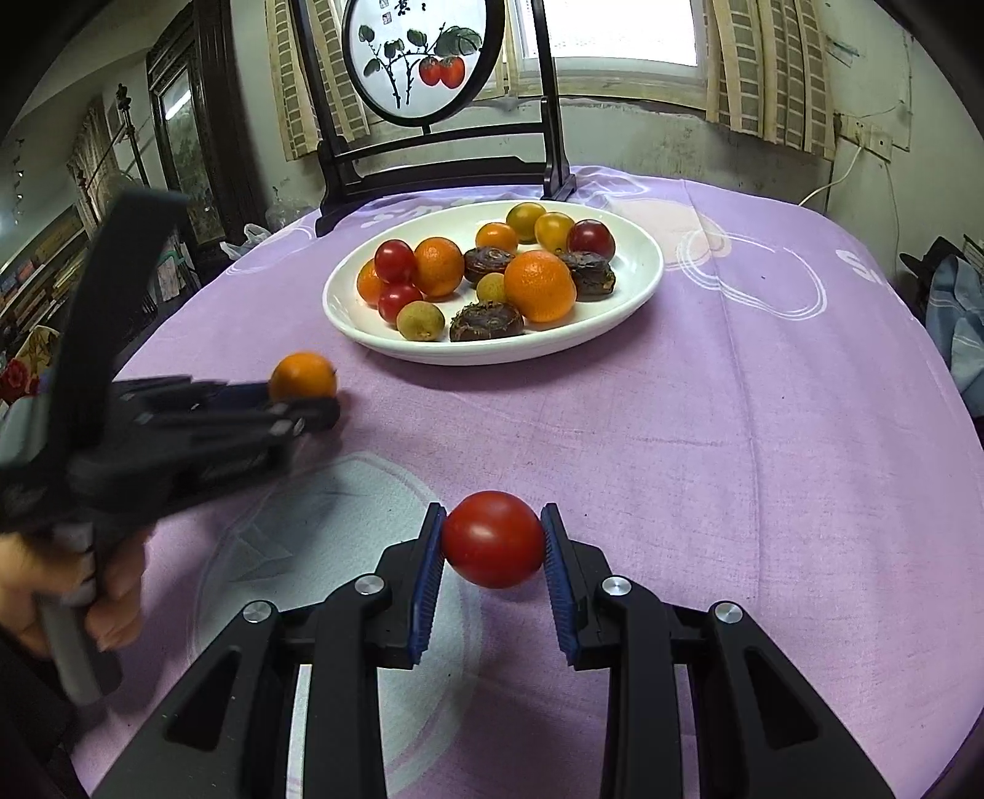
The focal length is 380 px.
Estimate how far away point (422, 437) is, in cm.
19.4
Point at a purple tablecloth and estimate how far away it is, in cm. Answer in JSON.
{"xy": [738, 431], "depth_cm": 16.7}
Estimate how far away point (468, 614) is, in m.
0.132
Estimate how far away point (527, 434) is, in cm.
18.7
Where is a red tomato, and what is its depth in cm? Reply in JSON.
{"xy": [494, 538], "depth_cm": 10.2}
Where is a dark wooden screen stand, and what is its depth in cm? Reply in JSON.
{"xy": [431, 166], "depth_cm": 43.6}
